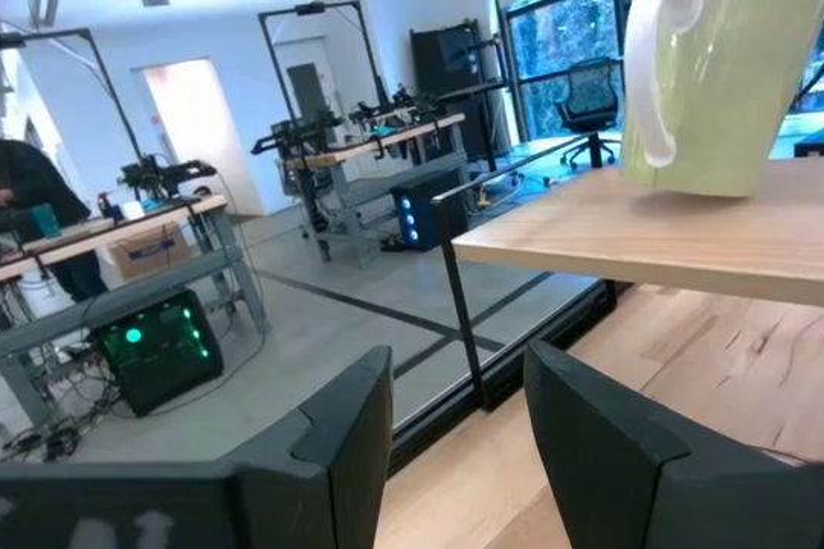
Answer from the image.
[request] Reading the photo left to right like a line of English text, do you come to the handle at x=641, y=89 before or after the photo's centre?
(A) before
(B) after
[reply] B
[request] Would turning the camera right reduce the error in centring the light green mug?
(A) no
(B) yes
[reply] B
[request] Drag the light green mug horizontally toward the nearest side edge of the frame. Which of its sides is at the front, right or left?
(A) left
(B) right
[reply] B
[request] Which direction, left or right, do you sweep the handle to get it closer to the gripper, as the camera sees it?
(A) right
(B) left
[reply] B
